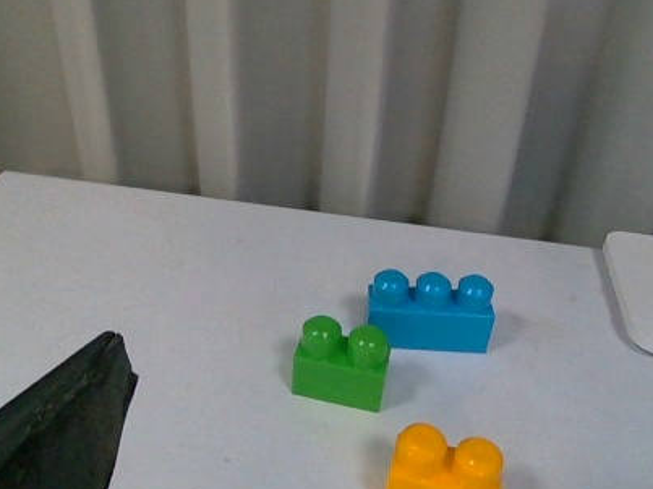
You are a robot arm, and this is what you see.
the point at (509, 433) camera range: 44.4cm
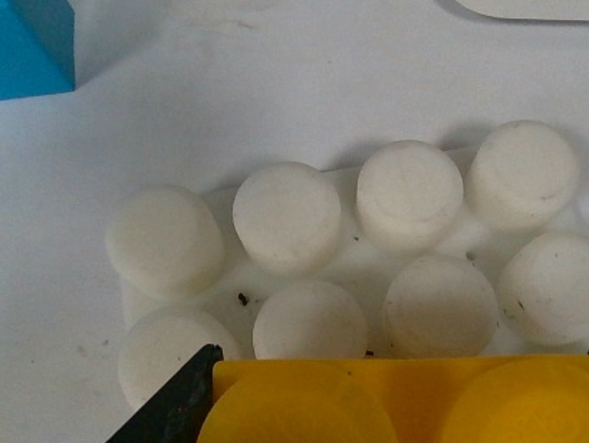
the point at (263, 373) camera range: 7.6cm
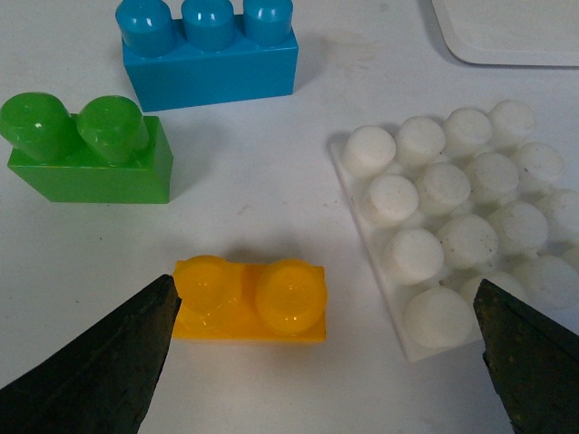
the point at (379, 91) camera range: 24.8cm
